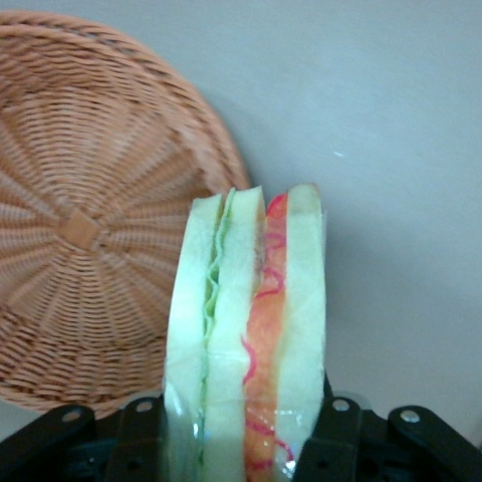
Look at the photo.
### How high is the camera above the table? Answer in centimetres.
31.3 centimetres.

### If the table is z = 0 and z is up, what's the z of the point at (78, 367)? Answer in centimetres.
2.7 centimetres.

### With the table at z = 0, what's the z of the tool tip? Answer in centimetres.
16.7 centimetres.

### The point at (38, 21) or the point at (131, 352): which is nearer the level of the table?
The point at (131, 352).

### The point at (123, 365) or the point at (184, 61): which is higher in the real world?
The point at (123, 365).

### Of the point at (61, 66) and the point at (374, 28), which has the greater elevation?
The point at (61, 66).

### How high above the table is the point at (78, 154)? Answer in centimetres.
1.5 centimetres.

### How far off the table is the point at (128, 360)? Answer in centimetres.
2.2 centimetres.

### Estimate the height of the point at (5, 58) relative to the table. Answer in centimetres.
3.8 centimetres.

